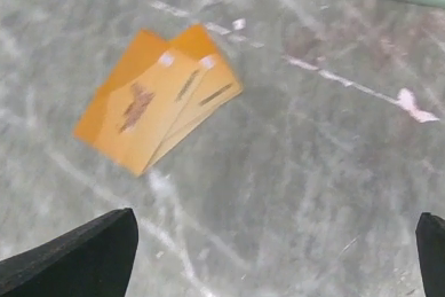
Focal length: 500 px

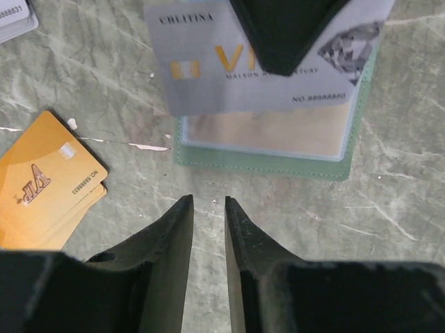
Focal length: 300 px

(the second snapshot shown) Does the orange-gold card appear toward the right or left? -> left
